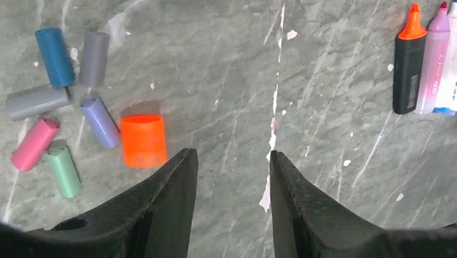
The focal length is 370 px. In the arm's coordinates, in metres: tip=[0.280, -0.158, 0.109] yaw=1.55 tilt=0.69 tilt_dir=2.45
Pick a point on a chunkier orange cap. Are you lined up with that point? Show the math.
Chunkier orange cap: pixel (140, 126)
Going straight down, the gripper lands at: (164, 87)
Error right in the picture ~ -0.021 m
Error up in the picture ~ -0.017 m
Picture right, in the arm's axes = (cos(yaw), sin(yaw)) = (cos(1.55), sin(1.55)) = (0.021, 1.000)
Picture up, in the arm's axes = (-sin(yaw), cos(yaw)) = (-1.000, 0.021)
Move = error right * picture right + error up * picture up = -0.021 * (0.021, 1.000) + (-0.017) * (-1.000, 0.021) = (0.017, -0.021) m
New position = tip + move = (0.280, -0.158) + (0.017, -0.021) = (0.297, -0.179) m
Distance to move = sqrt(0.017**2 + (-0.021)**2) = 0.027 m
Lined up (within 0.02 m)? 0.027 >= 0.02, so no
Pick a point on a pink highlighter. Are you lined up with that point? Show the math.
Pink highlighter: pixel (439, 28)
Going straight down, the gripper lands at: (164, 87)
Error right in the picture ~ 0.239 m
Error up in the picture ~ 0.027 m
Picture right, in the arm's axes = (cos(yaw), sin(yaw)) = (cos(1.55), sin(1.55)) = (0.021, 1.000)
Picture up, in the arm's axes = (-sin(yaw), cos(yaw)) = (-1.000, 0.021)
Move = error right * picture right + error up * picture up = 0.239 * (0.021, 1.000) + 0.027 * (-1.000, 0.021) = (-0.022, 0.240) m
New position = tip + move = (0.280, -0.158) + (-0.022, 0.240) = (0.258, 0.082) m
Distance to move = sqrt((-0.022)**2 + 0.240**2) = 0.241 m
Lined up (within 0.02 m)? 0.241 >= 0.02, so no
